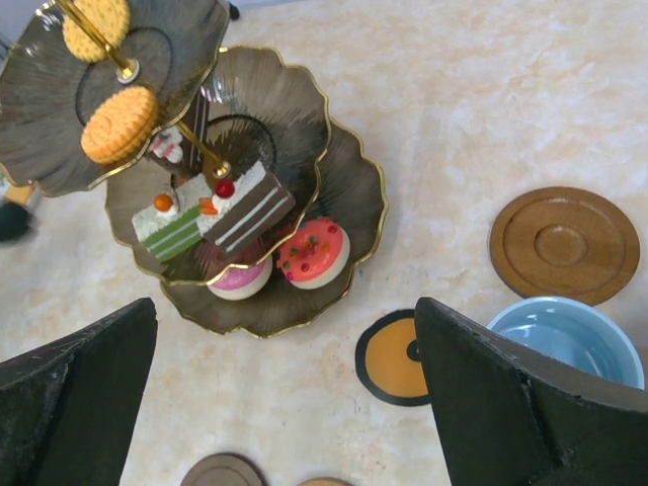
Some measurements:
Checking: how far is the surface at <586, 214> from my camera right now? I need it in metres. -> 0.38 m
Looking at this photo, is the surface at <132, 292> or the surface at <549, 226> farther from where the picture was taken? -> the surface at <132, 292>
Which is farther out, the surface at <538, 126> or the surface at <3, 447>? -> the surface at <538, 126>
